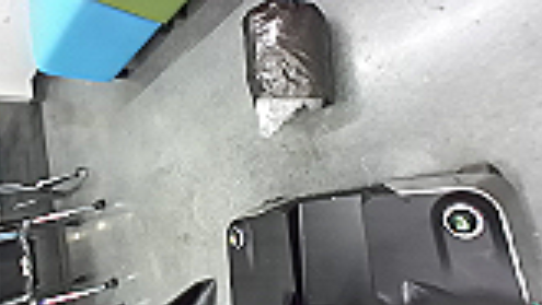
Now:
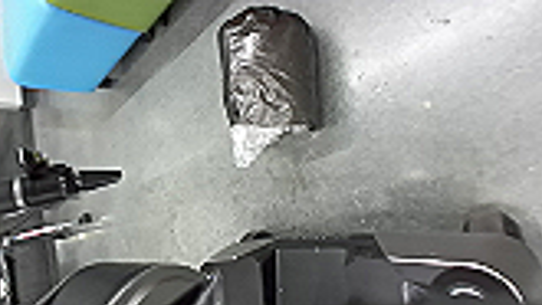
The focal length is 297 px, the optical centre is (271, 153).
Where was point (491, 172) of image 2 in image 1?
[479, 134]
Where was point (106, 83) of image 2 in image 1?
[123, 74]
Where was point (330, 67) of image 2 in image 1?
[340, 51]
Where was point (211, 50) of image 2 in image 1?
[229, 39]
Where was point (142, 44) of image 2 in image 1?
[162, 35]
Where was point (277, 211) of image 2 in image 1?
[292, 182]
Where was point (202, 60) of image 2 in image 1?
[219, 49]
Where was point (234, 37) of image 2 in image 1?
[260, 22]
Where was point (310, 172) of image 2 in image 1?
[323, 144]
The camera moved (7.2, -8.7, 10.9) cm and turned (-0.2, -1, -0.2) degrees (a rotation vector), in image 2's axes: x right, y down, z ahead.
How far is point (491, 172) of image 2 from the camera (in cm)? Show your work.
In image 1: (479, 134)
Lens distortion: small
Without the rotation = (479, 134) rotated by (0.2, 1, 0.2) degrees = (487, 133)
Disparity in y = 133 − 172 = -39 px
Pixels from centre = 133 − 153 = -20 px
Depth = (focal length × move down − pixels from centre × move ahead) / disparity = (297 × (-8.7) − (-20) × 10.9) / (-39) = (-2583.9 − (-218)) / (-39) = -2365.9 / (-39) = 60.7 cm
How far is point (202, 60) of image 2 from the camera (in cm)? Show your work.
In image 1: (219, 49)
Lens distortion: small
Without the rotation = (219, 49) rotated by (0.2, 1, 0.2) degrees = (225, 48)
Disparity in x = 225 − 202 = 23 px
Pixels from centre = 225 − 271 = -46 px
Depth = (focal length × move right − pixels from centre × move ahead) / disparity = (297 × 7.2 − (-46) × 10.9) / 23 = (2138.4 − (-501.4)) / 23 = 2639.8 / 23 = 114.8 cm
